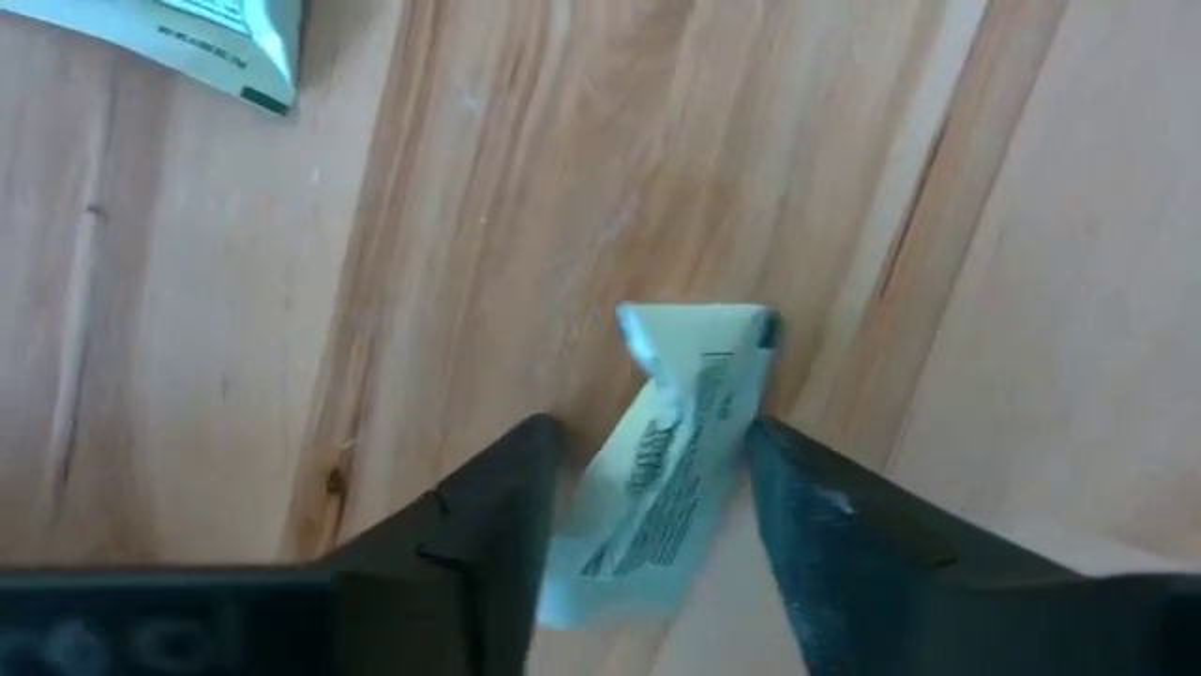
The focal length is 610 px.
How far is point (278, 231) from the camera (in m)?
0.098
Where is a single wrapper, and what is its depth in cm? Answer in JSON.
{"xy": [668, 451], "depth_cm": 9.4}
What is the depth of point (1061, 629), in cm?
4.4
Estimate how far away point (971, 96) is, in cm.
9.1
